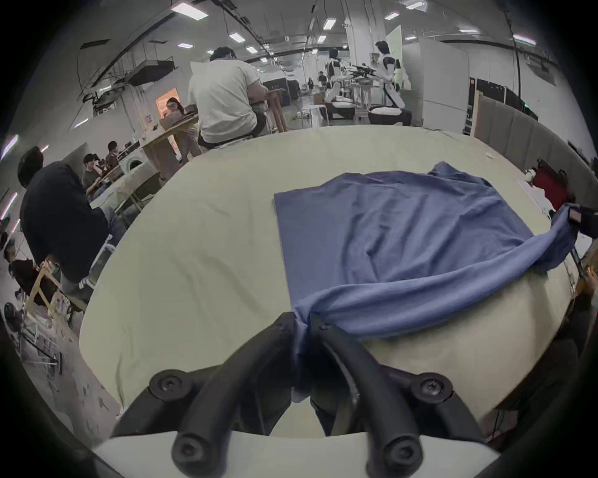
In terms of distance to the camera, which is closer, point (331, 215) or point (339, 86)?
point (331, 215)

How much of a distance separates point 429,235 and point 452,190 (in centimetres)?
19.8

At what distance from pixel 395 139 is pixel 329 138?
296 millimetres

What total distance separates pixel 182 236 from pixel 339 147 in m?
0.596

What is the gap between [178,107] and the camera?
1.599 m

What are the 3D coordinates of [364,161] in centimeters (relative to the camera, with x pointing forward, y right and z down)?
(49.2, 20.1, -24.1)

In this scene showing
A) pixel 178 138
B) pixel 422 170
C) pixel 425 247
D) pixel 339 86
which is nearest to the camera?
pixel 425 247

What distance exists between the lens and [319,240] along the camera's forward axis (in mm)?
296

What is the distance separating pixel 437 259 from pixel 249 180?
1.701 ft

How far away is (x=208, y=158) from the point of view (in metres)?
0.836

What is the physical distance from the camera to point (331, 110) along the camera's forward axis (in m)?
2.782

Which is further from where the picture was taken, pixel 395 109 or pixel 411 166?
pixel 395 109

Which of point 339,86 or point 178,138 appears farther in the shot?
point 339,86

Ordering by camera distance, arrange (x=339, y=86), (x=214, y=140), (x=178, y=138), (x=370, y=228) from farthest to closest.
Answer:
1. (x=339, y=86)
2. (x=178, y=138)
3. (x=214, y=140)
4. (x=370, y=228)

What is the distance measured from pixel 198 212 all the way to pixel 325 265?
0.397m

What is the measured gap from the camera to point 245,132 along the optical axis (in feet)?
3.573

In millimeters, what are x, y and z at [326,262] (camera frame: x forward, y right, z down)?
(263, 40, 34)

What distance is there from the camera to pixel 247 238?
339 millimetres

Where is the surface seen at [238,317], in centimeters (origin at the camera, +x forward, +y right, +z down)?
(23.0, -8.8, 11.3)

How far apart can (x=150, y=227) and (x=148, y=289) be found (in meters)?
0.295

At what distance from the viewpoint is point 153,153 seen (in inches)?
58.96

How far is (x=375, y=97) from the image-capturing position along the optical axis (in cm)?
257.3

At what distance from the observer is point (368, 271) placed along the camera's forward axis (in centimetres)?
23.7
